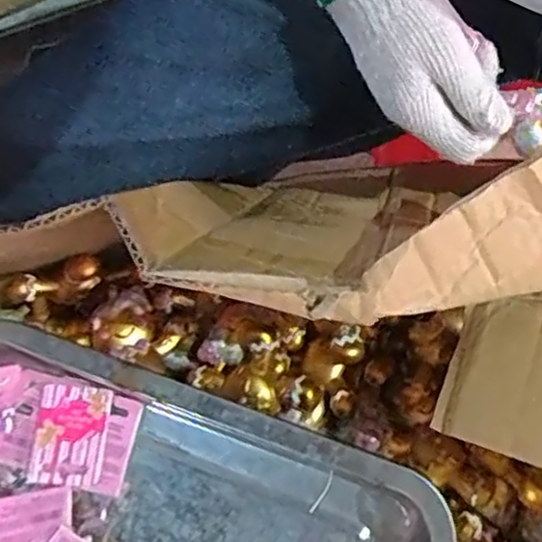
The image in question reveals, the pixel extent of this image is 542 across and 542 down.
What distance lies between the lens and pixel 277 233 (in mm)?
419

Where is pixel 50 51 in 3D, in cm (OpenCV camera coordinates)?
(-32.1, -33.4, 102.3)

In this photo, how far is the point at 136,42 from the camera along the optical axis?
0.42 meters

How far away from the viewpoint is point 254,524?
465 mm

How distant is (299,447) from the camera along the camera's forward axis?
0.41 m

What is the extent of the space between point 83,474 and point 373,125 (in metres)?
0.30

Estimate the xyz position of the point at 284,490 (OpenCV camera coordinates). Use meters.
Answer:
(0.014, 0.135, 0.458)

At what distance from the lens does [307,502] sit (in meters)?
0.45

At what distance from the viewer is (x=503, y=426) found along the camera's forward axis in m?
0.35

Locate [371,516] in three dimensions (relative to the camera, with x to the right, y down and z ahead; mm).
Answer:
(68, 150, 443)

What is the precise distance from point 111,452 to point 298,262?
0.20 m

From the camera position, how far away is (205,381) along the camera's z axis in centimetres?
52.2

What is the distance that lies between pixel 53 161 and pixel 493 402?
302 mm

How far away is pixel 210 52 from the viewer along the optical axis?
41.2 centimetres

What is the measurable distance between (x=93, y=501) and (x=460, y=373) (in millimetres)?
258

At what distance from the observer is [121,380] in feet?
1.46

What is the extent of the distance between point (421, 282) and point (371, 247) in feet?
0.23
